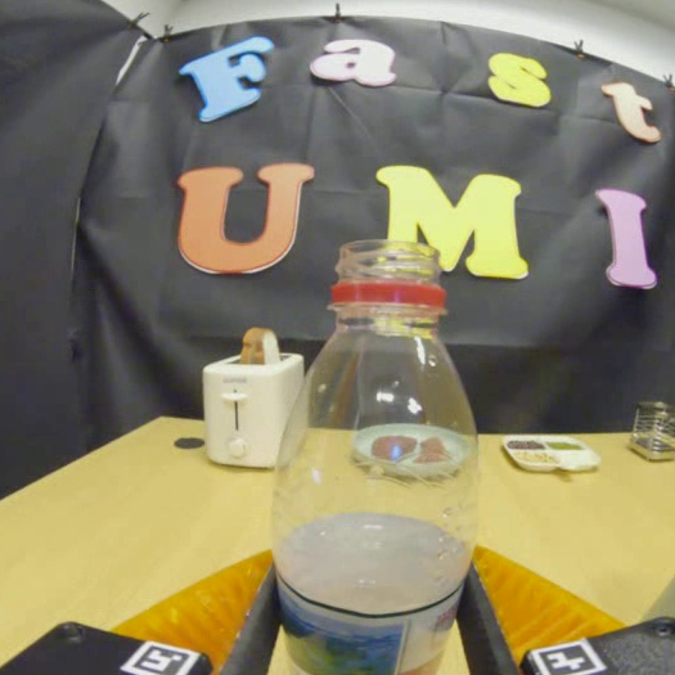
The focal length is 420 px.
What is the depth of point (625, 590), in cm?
30.1
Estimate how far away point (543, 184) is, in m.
0.81
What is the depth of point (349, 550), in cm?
9.6
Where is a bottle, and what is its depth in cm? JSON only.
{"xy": [381, 460], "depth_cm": 9.7}
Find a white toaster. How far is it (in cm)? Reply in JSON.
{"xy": [248, 390], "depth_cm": 52.9}
